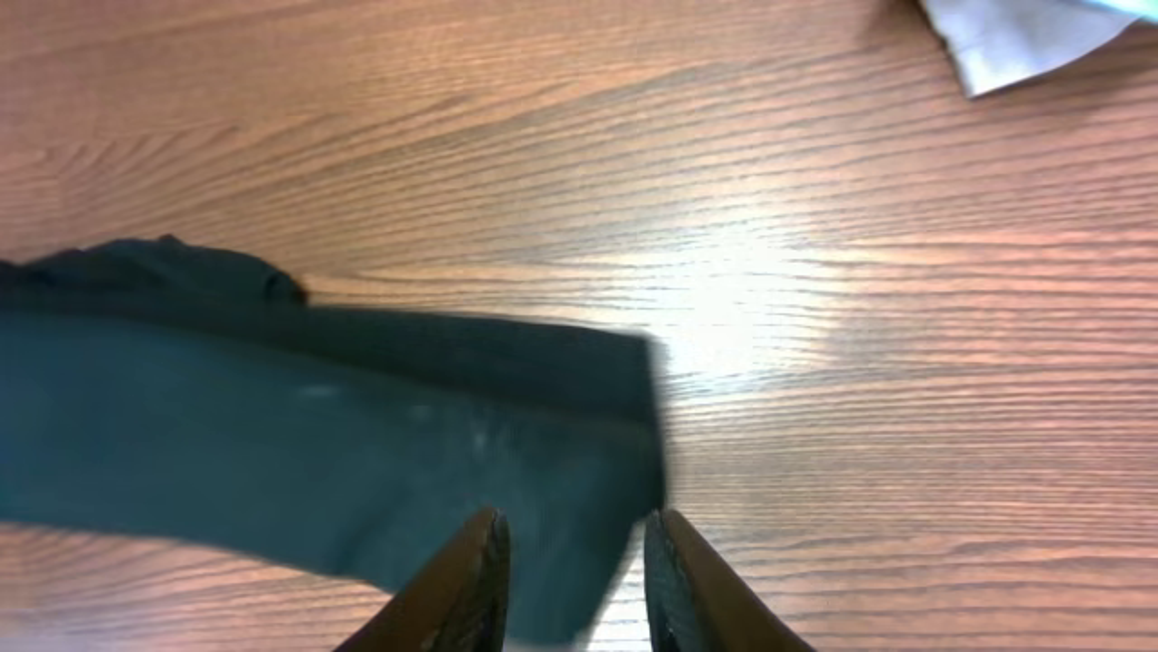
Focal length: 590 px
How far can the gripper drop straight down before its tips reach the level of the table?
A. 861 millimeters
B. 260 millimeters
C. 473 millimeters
B

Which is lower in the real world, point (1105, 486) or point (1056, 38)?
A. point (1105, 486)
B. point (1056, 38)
A

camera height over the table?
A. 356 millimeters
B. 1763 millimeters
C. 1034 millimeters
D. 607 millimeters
A

